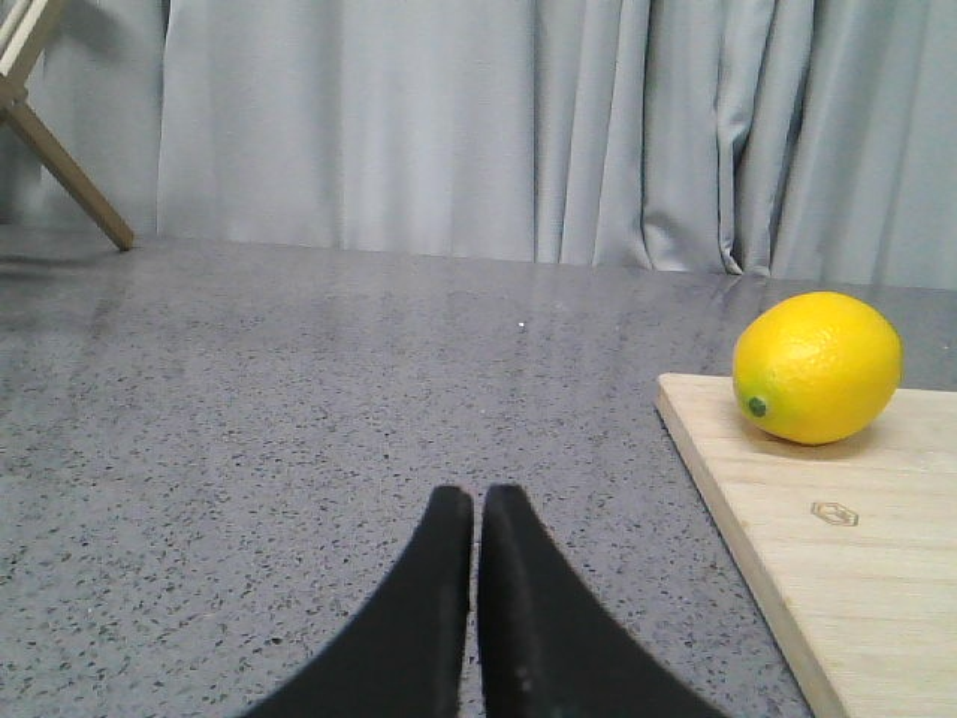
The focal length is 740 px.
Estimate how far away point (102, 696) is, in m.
0.210
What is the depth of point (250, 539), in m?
0.282
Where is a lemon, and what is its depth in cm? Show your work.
Pixel: (818, 362)
Edge pixels: (817, 292), (817, 443)
Apparent size = 443 - 292 = 151 px
True size: about 7.1 cm
Distance from the camera = focal length * true size / apparent size = 740 * 7.1 / 151 = 34.8 cm
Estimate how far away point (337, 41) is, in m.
0.686
